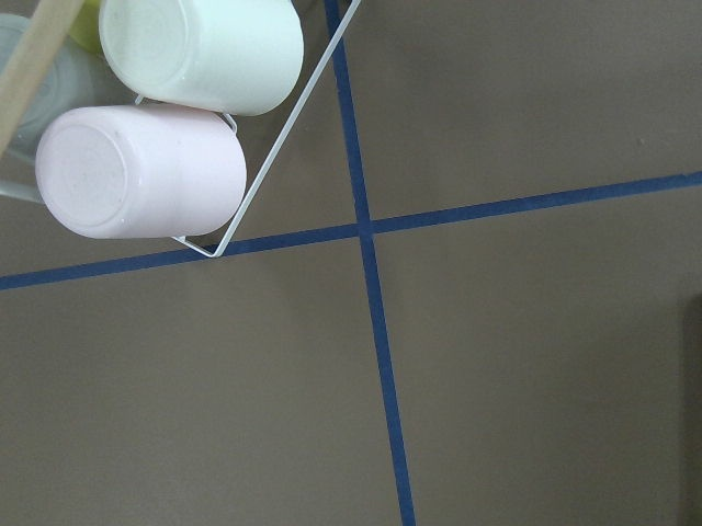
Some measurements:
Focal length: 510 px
distance camera to point <163, 402> (centimetres) = 38.4
point <668, 241> depth from viewpoint (centimetres) = 36.8
deeper object, point <619, 135> vs point <82, 175> = point <619, 135>
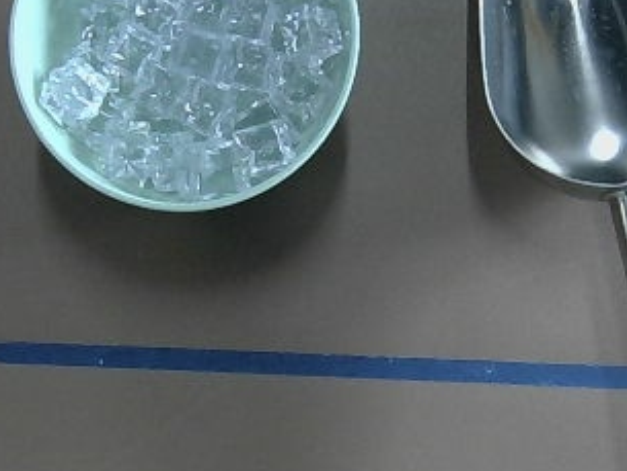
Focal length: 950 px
distance camera to point <208, 321> (centimetres) = 41.6
point <319, 346> depth from viewpoint (centimetres) = 41.2
